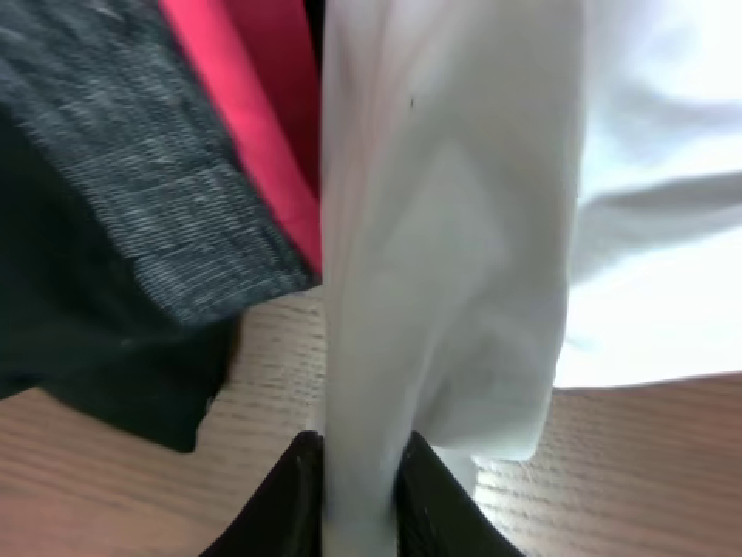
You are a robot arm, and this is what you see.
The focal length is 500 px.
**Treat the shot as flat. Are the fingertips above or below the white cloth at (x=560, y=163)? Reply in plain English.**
In the shot, the fingertips are below the white cloth at (x=560, y=163).

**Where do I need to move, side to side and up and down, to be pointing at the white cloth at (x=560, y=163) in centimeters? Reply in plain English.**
In the wrist camera view, aligning the jaws with the white cloth at (x=560, y=163) takes a move of 5.4 cm to the right and 4.1 cm up.

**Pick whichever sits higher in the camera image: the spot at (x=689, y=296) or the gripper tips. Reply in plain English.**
In the camera image, the spot at (x=689, y=296) appears higher than the gripper tips.

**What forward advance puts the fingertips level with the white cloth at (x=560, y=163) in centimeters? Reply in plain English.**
Counting only the direction the gripper points, the white cloth at (x=560, y=163) is ahead of the jaw tips by 6.2 cm.

